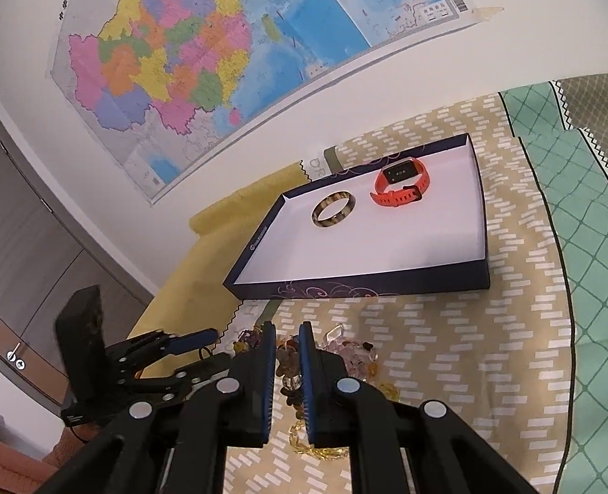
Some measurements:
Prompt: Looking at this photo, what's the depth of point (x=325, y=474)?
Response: approximately 13.9 cm

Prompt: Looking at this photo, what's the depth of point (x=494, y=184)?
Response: approximately 22.8 cm

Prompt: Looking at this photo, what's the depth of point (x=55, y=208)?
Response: approximately 107.5 cm

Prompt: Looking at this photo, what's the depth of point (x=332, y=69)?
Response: approximately 35.2 cm

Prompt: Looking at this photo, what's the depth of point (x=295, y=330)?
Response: approximately 26.1 cm

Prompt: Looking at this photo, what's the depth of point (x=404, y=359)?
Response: approximately 17.6 cm

